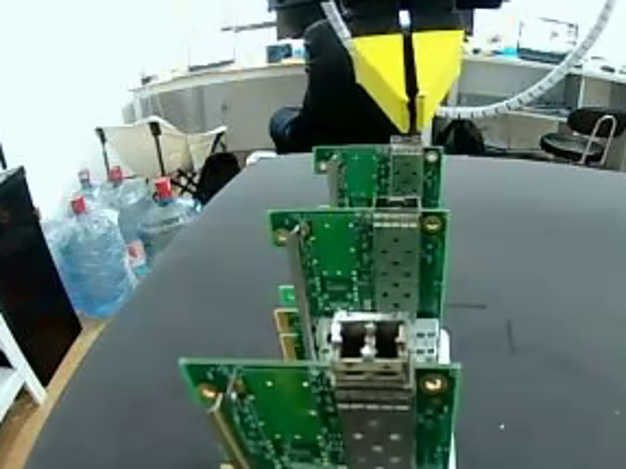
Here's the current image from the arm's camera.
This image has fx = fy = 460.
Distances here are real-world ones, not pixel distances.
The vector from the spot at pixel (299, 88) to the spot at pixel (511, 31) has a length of 138.5 centimetres.
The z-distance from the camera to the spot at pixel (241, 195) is 60.8 centimetres.
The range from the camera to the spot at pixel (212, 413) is 10.2 centimetres.
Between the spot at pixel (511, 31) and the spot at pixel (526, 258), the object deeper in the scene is the spot at pixel (511, 31).
